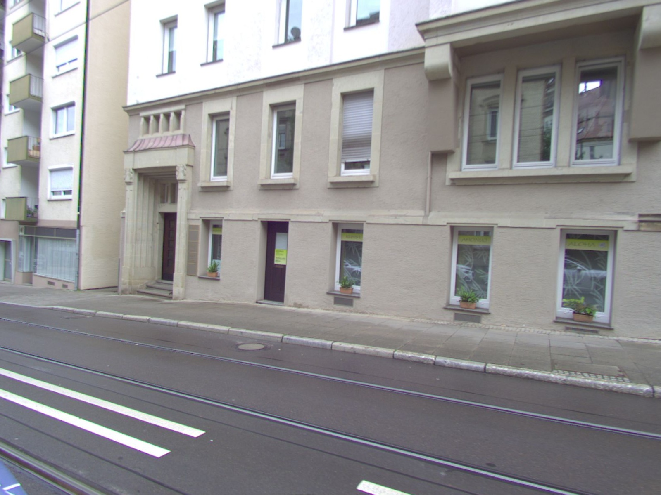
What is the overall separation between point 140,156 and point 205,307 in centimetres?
560

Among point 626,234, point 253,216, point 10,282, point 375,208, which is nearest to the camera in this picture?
point 626,234

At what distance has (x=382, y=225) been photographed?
9.59m

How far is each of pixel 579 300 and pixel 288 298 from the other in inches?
251

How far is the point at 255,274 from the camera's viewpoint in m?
11.3

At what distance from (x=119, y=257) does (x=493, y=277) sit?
49.3 ft

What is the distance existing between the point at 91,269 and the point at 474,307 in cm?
1474

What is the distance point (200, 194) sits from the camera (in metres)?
12.5

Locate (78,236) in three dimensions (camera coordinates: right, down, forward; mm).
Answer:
(-10063, -447, 15853)

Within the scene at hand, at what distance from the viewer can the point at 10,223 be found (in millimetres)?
19511

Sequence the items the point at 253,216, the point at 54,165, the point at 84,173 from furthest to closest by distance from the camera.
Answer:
the point at 54,165
the point at 84,173
the point at 253,216

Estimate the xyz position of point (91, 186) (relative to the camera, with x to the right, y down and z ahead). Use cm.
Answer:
(-966, -238, 1603)

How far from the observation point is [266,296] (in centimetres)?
1152

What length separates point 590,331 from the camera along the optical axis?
7.72 metres

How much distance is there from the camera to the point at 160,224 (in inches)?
567

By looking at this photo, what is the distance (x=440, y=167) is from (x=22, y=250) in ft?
64.9

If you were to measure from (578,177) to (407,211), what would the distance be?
10.6 feet

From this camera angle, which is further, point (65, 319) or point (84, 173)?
point (84, 173)

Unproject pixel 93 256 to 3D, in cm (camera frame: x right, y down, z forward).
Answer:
(-969, 37, 1625)

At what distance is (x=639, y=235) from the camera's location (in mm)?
7416

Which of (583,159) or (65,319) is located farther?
(65,319)

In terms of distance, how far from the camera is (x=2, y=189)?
1999 cm

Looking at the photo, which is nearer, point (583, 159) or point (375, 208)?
point (583, 159)
